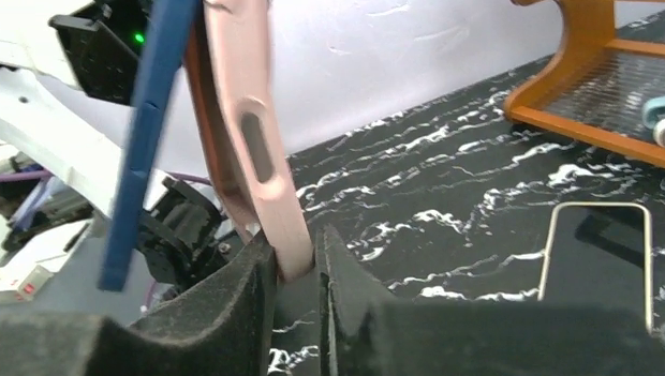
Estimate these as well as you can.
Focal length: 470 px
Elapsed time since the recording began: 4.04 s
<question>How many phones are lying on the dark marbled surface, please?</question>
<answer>There is one phone on the surface.</answer>
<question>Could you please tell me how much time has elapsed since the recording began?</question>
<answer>4.04 s</answer>
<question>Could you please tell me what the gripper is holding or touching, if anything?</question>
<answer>A pale pink strip-like object with a slot</answer>
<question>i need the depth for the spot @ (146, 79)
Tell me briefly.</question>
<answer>Approximately 4 inches.</answer>
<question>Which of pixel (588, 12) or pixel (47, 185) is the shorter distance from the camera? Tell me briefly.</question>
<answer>Pretty sure it's pixel (588, 12).</answer>
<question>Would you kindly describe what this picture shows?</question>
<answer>A dark gripper holds a pale pink slotted object above a black marble-patterned surface, with a phone and an orange-brown rack on the right and white and black equipment on the left.</answer>
